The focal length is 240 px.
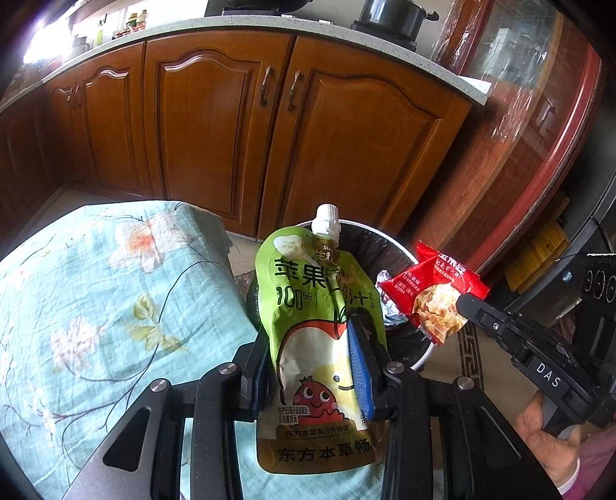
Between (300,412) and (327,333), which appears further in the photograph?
(327,333)

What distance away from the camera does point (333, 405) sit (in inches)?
3.18

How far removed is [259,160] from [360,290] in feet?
1.694

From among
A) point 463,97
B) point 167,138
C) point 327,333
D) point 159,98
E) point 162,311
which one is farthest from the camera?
point 167,138

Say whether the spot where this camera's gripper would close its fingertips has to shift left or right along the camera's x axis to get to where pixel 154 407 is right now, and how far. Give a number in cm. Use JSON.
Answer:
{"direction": "left", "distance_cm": 4.9}

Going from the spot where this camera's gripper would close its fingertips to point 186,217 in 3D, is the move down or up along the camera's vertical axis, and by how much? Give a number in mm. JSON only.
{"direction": "up", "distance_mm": 82}

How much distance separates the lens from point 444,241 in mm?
611

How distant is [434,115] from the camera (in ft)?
1.259

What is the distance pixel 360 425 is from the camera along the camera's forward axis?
0.076 meters

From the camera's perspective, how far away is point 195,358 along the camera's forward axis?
0.152 metres

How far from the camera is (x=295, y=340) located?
0.094m

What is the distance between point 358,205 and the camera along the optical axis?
594 mm

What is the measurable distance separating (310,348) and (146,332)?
149mm

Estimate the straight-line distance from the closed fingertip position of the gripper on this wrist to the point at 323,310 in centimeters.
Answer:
2.9

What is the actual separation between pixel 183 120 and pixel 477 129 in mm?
801

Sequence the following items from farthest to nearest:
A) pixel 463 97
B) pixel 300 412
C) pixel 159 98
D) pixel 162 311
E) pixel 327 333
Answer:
pixel 159 98 > pixel 463 97 > pixel 162 311 > pixel 327 333 > pixel 300 412

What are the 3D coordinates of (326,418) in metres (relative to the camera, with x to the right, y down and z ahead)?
(0.005, 0.063, 0.077)

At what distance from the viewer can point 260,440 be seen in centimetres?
6.7

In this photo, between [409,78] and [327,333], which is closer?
[327,333]

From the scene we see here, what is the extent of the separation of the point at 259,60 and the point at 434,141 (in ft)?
1.343

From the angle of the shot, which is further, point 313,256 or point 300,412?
point 313,256

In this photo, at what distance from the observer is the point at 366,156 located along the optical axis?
19.39 inches

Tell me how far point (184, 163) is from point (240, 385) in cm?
67.9

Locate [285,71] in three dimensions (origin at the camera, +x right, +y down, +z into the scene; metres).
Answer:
(-0.056, -0.378, 0.376)

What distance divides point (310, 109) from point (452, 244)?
514mm

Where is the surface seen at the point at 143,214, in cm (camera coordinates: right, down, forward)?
(-20.4, -5.0, 23.1)

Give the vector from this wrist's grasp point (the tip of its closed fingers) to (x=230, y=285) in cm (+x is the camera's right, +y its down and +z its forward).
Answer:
(-7.9, -0.7, 9.0)
